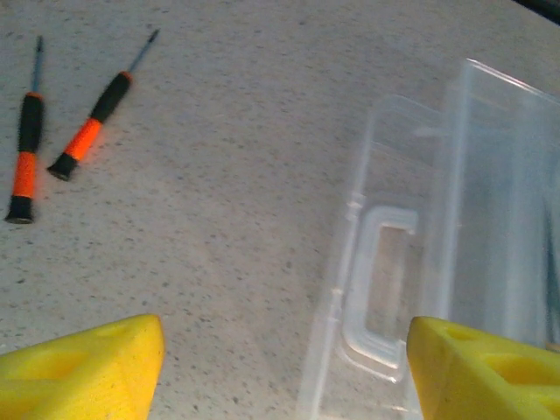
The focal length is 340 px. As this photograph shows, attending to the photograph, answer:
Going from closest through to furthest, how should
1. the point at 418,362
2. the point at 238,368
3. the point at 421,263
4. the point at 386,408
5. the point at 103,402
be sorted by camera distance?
the point at 103,402
the point at 418,362
the point at 238,368
the point at 386,408
the point at 421,263

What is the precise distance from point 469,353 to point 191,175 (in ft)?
0.768

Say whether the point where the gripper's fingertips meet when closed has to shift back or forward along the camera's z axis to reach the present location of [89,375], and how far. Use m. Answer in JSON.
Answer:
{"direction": "back", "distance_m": 0.032}

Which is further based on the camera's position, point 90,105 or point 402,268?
point 402,268

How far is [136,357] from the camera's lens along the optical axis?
0.078m

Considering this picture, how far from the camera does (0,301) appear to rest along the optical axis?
8.56 inches

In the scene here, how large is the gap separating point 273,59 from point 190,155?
12.2 cm

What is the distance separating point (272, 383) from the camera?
25.0cm

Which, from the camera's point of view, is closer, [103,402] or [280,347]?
[103,402]

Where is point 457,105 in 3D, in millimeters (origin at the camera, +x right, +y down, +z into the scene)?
(99, -58, 190)

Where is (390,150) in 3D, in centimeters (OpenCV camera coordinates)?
(10.5, -5.7, 32.4)

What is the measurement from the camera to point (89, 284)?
233 millimetres

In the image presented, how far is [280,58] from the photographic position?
0.315 m

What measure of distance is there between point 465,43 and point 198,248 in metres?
0.376

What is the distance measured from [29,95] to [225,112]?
14.1 cm

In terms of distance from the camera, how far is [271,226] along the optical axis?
0.908 ft

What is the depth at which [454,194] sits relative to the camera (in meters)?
0.174

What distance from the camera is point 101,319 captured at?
23.0 cm

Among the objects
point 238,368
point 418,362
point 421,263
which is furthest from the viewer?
point 421,263

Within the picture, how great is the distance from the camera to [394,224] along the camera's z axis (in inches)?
11.78

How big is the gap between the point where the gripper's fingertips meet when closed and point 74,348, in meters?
0.050

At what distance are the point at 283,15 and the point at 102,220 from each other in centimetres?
25.0

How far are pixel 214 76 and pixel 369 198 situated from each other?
0.173 m

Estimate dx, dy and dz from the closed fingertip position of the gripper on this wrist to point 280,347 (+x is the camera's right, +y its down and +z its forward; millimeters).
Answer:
(-1, 71, 164)

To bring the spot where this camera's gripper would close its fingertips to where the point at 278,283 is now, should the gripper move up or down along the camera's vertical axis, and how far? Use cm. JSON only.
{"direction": "down", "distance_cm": 2.4}

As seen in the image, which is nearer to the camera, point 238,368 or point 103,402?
point 103,402

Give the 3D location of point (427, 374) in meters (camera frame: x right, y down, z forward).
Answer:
(0.036, 0.040, 0.082)
